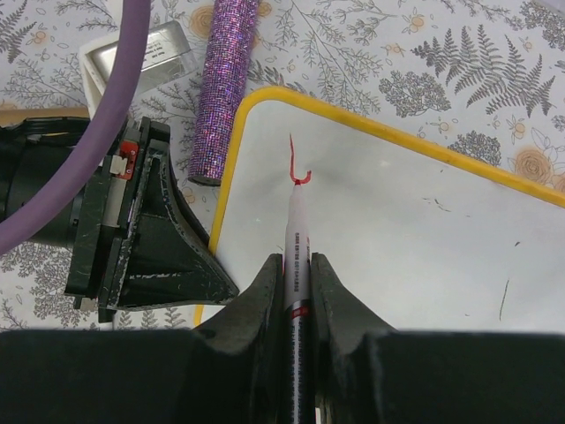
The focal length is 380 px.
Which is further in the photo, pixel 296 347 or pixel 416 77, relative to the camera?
pixel 416 77

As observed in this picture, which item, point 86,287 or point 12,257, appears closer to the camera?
point 86,287

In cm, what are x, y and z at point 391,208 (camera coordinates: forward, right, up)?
(20.4, 5.9, 0.2)

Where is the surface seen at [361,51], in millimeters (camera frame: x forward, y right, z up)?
(392, 82, 166)

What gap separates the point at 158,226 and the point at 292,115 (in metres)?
0.10

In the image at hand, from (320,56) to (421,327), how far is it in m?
0.28

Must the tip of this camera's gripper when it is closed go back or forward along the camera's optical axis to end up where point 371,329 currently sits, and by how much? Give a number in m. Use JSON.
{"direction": "back", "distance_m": 0.072}

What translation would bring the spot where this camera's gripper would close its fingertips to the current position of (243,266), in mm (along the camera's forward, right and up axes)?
(104, -32, -16)

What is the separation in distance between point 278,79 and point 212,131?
9.9cm

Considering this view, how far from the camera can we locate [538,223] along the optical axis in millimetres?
189

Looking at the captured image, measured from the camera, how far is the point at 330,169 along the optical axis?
20.3 cm

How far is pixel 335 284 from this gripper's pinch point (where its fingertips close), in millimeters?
42

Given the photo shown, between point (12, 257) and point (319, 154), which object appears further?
point (12, 257)

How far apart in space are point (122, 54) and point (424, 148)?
141mm

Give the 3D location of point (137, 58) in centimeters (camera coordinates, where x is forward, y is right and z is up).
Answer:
(10.5, -3.9, 4.2)

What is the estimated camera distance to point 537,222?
0.19m

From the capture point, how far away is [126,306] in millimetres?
226

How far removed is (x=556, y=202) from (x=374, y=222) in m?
0.09

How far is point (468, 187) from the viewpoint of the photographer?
0.19m

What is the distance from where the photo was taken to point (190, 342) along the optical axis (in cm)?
3.8

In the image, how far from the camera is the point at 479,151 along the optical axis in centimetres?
37.2

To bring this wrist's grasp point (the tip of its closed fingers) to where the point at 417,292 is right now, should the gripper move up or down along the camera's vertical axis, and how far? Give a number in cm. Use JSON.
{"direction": "down", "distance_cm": 2.9}

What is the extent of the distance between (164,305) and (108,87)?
0.538ft

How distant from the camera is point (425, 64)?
391mm

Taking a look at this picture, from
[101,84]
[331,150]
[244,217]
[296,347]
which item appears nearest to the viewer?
[296,347]

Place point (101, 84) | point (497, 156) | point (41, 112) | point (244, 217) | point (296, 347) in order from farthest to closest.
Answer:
point (497, 156) > point (41, 112) > point (244, 217) > point (101, 84) > point (296, 347)

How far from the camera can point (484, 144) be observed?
37.4 cm
